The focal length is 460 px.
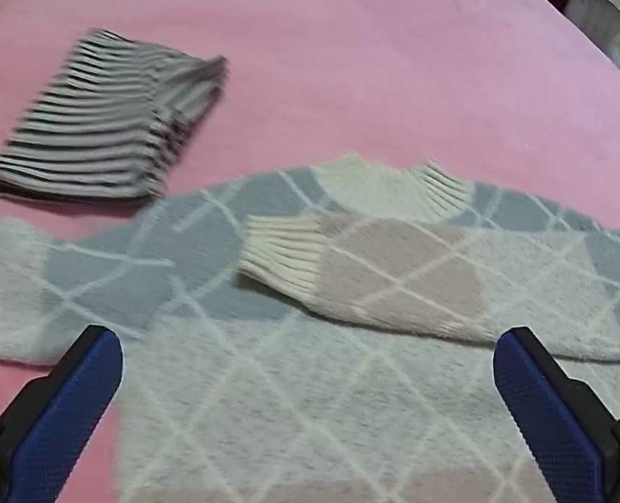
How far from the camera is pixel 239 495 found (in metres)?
0.254

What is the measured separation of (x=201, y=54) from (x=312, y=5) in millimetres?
311

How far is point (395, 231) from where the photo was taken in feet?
1.341

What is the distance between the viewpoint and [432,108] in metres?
0.574

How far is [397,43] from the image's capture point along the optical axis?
71.2 centimetres

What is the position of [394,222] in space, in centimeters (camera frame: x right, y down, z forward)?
(7.8, -2.6, 41.5)

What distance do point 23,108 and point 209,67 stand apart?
0.275 metres

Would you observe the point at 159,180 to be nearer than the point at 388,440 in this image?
No

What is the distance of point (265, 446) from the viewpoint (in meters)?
0.277

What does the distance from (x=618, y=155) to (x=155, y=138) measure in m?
0.621

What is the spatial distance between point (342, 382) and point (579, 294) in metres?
0.245

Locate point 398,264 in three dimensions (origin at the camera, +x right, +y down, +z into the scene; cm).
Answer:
(7.5, 1.2, 38.5)

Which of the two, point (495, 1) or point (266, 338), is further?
point (495, 1)

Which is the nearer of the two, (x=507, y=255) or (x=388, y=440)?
(x=388, y=440)

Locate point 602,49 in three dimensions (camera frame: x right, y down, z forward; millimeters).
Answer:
(1147, -749, 1362)

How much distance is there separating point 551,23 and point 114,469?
1.198m

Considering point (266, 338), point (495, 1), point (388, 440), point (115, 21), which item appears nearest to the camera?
point (388, 440)

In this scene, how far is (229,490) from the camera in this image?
256mm

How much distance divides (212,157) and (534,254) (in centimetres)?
34.7

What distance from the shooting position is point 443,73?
2.132ft

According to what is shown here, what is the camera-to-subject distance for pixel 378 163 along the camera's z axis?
47.8cm

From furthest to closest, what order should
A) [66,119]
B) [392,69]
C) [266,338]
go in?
[392,69]
[66,119]
[266,338]

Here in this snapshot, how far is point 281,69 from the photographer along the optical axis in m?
0.615
